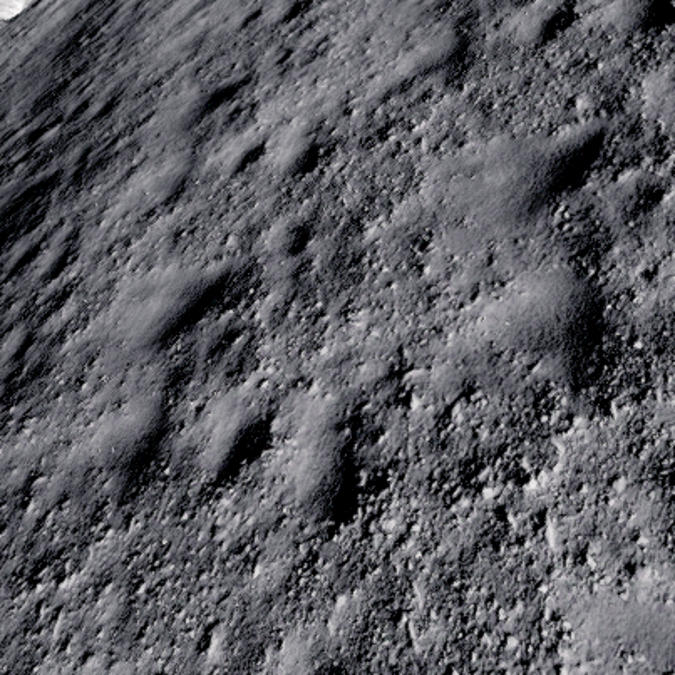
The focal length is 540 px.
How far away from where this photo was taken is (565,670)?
3.32 meters

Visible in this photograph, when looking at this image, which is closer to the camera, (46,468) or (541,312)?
(541,312)

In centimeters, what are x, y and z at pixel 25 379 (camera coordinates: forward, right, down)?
(672, -392, 49)

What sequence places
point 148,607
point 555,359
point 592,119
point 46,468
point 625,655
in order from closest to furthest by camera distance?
point 625,655 → point 555,359 → point 148,607 → point 592,119 → point 46,468

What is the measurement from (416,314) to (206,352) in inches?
89.5

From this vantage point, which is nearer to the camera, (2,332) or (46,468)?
(46,468)

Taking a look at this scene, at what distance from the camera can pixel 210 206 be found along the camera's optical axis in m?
6.95

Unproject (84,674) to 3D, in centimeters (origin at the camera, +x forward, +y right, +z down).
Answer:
(450, -201, 263)

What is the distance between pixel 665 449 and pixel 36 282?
798cm

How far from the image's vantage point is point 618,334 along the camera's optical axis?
4.05 m

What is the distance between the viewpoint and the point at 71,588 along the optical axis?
16.2 ft

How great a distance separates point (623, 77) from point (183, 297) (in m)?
5.27

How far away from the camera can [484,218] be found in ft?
16.6

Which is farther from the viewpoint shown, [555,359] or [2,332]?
[2,332]

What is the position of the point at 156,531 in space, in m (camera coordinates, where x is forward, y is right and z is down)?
(4.86, -1.59, 1.67)

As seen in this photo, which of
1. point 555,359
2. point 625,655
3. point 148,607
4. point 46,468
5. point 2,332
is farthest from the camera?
point 2,332

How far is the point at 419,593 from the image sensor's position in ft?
12.5

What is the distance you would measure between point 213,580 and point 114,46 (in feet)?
39.0

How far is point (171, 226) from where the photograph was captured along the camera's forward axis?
7078 mm

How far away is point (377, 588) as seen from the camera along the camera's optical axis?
392 cm

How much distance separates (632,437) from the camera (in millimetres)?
3728

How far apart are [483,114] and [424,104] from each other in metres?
0.81

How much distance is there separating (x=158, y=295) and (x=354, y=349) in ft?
9.40
